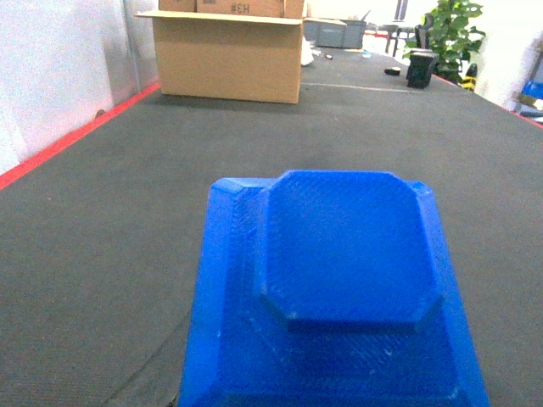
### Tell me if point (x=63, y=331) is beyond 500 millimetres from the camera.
no

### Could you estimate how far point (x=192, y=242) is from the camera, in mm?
The depth is 472 millimetres.

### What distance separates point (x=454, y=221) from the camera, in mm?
555 millimetres, roughly.

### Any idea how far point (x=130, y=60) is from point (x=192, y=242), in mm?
They're about 930 millimetres apart.

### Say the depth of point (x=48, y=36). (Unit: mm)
733 millimetres, roughly.

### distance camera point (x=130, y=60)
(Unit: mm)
It's 1127 millimetres away.

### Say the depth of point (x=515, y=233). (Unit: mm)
I'd estimate 534 millimetres.

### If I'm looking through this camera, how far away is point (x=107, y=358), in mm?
It's roughly 316 millimetres from the lens.

